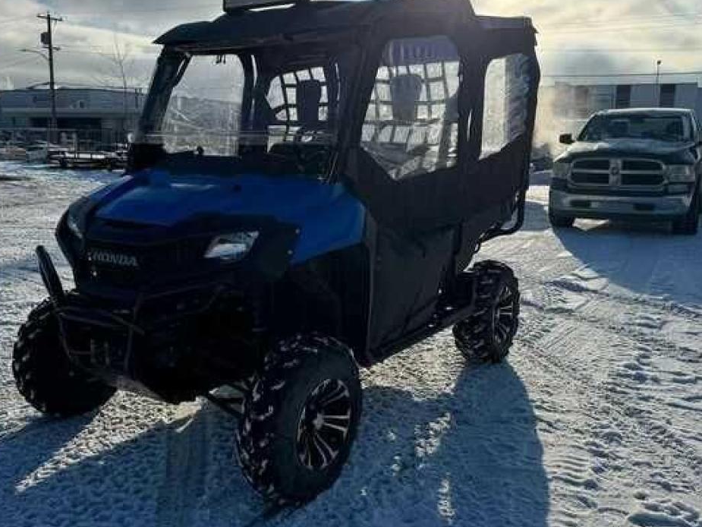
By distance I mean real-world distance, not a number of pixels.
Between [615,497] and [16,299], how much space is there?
559cm

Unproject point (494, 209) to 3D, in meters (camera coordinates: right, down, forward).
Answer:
(1.01, -0.39, 4.94)

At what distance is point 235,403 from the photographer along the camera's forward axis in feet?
13.1

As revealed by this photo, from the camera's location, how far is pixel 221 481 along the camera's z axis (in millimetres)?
3396

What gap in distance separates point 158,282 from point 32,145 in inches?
1561

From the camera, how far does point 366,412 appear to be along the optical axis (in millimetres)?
4197

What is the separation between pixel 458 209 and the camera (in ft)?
14.3

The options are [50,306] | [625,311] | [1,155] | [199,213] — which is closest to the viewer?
[199,213]

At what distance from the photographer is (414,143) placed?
395cm

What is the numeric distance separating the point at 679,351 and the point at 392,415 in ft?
8.73

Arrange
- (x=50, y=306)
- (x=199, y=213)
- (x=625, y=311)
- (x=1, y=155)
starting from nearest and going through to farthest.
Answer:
(x=199, y=213) < (x=50, y=306) < (x=625, y=311) < (x=1, y=155)

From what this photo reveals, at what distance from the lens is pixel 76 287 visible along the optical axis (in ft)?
11.4

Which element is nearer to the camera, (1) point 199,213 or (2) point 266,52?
(1) point 199,213

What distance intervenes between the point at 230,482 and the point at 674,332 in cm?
426

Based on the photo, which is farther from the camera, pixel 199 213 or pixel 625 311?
pixel 625 311

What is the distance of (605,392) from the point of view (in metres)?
4.65

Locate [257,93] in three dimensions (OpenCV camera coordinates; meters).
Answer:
(-0.58, -1.05, 4.23)

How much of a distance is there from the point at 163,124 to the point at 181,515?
229cm

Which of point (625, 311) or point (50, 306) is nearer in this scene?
point (50, 306)

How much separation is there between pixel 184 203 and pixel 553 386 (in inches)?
112

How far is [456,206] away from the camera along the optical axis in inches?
170

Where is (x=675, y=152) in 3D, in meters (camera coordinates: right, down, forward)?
(5.09, -1.75, 11.09)

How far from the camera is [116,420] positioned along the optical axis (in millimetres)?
4046
